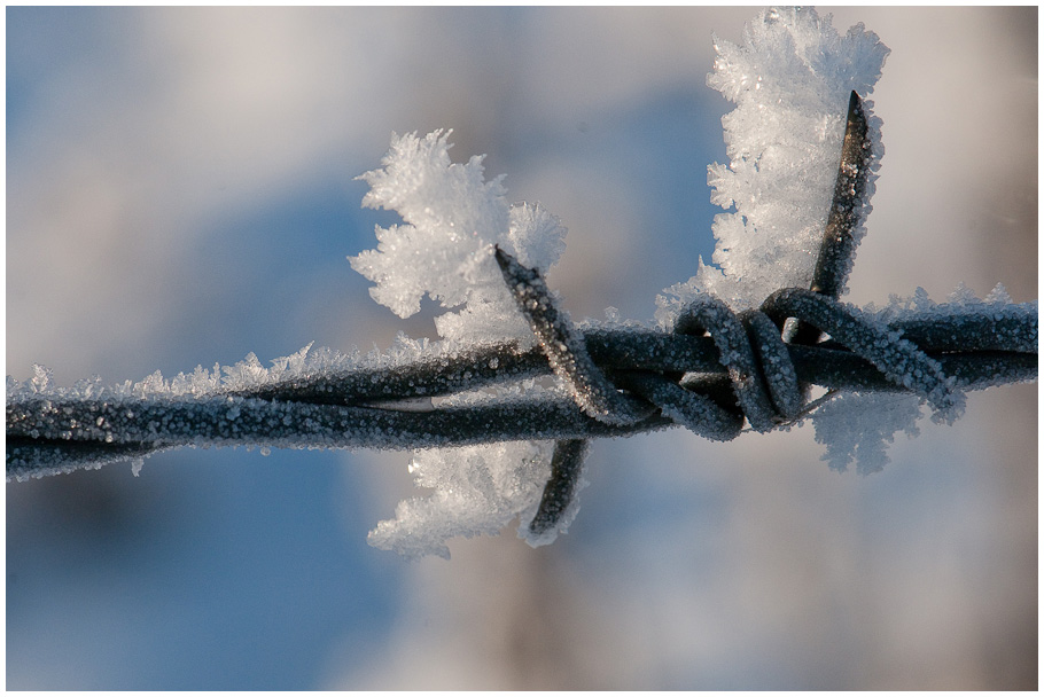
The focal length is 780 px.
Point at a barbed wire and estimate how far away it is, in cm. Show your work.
Pixel: (591, 374)
Opposite edges: (6, 456), (1031, 319)
Size in pixels = √((1031 - 6)² + (456 - 319)²) = 1034 px
Real size ≈ 6.1 cm
Distance from the camera = focal length · real size / size in pixels = 780 · 6.1 / 1034 = 4.6 cm
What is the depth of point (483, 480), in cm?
5.5
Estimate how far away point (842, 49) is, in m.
0.050
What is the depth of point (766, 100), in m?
0.052
